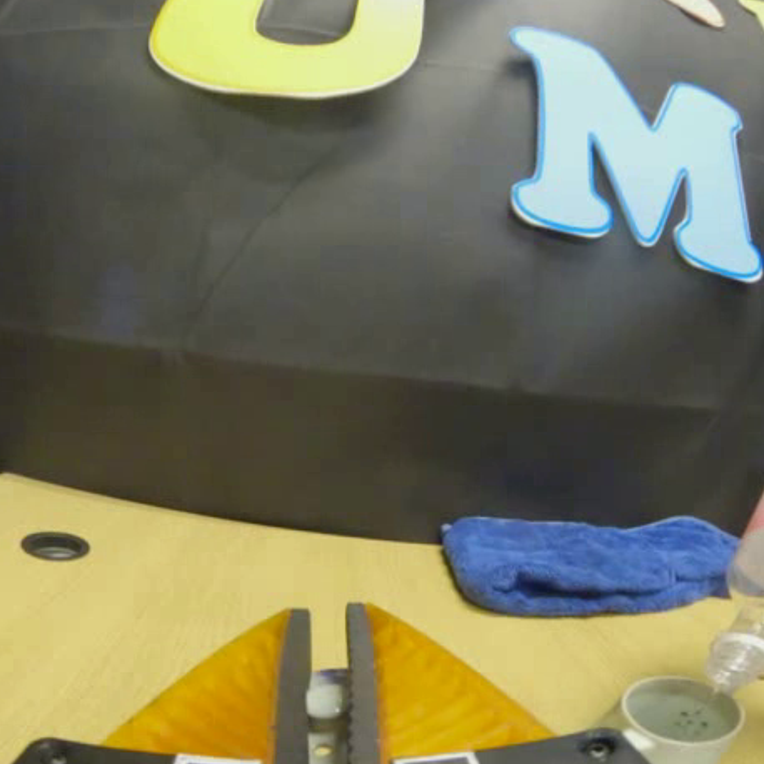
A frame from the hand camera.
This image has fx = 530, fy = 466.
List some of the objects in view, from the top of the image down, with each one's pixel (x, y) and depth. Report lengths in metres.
1. blue letter M: [588, 110], 0.502 m
2. blue towel: [509, 566], 0.395 m

